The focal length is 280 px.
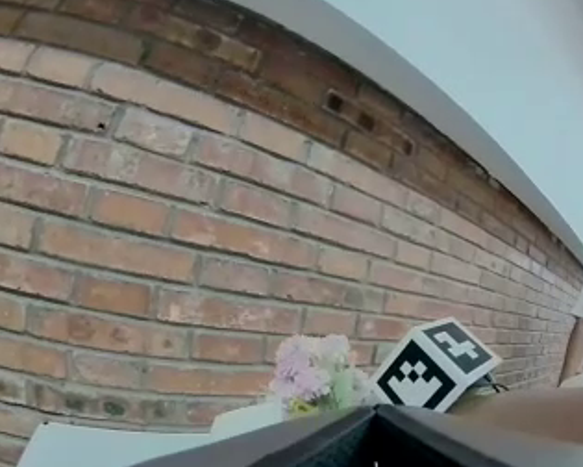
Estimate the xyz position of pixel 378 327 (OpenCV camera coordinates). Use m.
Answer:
(0.178, 0.198, 0.547)

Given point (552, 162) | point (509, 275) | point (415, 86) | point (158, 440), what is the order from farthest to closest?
point (509, 275) > point (552, 162) > point (415, 86) > point (158, 440)

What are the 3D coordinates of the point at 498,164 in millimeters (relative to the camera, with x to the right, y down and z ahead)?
(496, -194, 567)

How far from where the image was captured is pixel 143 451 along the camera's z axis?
341mm

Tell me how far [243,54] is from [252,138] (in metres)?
0.148

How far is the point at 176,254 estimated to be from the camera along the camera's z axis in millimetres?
425

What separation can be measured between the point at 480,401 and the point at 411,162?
0.542 m

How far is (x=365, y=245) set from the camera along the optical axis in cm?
53.9

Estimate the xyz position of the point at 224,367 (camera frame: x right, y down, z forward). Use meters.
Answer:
(-0.118, 0.215, 0.440)

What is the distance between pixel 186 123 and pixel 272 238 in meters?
0.223

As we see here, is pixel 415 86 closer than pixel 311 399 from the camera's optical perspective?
No

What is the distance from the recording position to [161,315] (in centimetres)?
41.2

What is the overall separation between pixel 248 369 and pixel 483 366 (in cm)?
39.2

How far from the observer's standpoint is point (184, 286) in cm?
42.6

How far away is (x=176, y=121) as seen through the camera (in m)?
0.427

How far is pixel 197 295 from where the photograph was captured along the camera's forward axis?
431mm

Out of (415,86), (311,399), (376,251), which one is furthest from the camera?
(376,251)

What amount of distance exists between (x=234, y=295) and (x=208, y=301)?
4.1 cm

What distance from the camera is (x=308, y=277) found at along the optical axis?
495mm

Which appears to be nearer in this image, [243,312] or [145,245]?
[145,245]

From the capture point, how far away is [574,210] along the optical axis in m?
0.699

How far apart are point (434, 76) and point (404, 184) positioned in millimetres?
230

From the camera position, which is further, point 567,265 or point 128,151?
point 567,265
